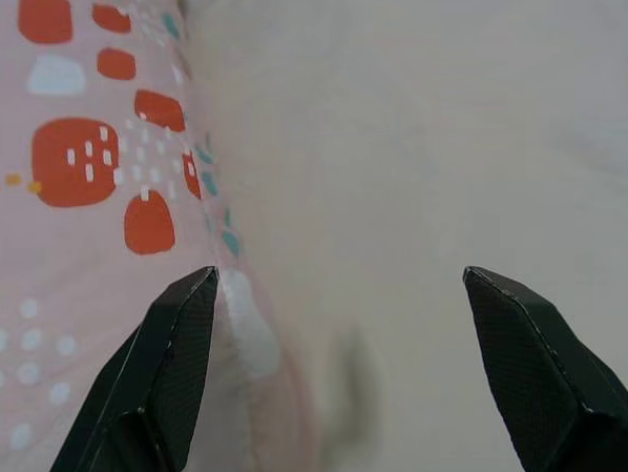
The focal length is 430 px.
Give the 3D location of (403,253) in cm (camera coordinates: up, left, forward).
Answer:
(-1.1, -5.8, 27.7)

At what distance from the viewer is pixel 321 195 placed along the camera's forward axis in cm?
30.8

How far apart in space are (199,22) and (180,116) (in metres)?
0.26

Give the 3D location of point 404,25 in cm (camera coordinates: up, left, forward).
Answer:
(19.5, -8.5, 39.0)

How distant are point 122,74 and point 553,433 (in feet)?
0.76

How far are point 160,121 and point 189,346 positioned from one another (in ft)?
0.52

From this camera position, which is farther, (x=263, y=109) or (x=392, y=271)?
(x=263, y=109)

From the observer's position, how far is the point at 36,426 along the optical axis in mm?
124

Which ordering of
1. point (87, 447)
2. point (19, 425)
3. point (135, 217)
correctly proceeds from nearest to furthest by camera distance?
point (87, 447)
point (19, 425)
point (135, 217)

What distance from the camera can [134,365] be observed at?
0.07 m

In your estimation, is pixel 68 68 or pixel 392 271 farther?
pixel 392 271

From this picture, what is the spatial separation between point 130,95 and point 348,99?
192mm

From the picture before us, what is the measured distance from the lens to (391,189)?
30.2 cm

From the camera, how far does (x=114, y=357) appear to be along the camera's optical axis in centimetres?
7.7

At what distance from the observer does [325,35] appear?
39.8cm

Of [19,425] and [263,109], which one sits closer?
[19,425]

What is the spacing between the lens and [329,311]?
10.49 inches

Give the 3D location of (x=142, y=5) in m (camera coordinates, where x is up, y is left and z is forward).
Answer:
(0.153, 0.114, 0.275)

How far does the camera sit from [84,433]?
0.07 metres

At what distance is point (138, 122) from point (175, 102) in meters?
0.04

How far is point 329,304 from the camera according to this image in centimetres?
26.8

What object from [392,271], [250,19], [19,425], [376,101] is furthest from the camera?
[250,19]
